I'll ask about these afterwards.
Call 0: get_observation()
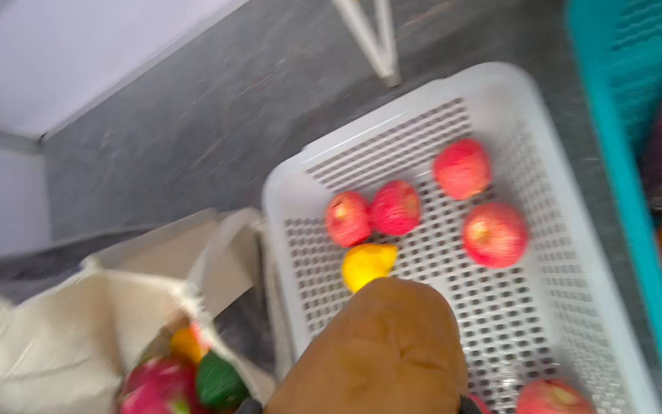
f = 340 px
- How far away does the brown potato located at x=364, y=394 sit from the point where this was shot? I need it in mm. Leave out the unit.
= 76
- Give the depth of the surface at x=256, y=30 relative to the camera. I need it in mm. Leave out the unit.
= 533
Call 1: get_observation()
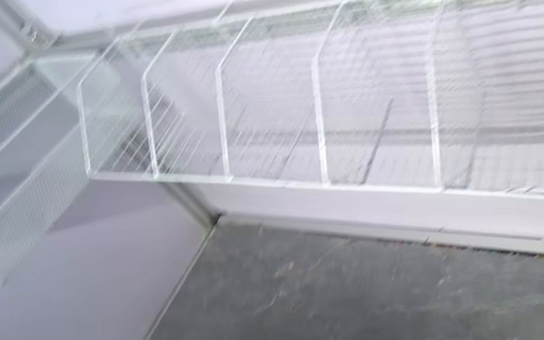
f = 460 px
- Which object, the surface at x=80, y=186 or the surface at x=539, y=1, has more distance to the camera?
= surface at x=80, y=186
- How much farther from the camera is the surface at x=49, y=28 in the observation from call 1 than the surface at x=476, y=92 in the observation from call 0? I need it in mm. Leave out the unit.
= 504
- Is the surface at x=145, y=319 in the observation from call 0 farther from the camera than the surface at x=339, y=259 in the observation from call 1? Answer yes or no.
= no
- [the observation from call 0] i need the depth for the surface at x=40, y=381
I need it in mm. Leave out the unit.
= 376
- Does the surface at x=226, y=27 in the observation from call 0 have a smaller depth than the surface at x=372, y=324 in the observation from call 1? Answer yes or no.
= yes
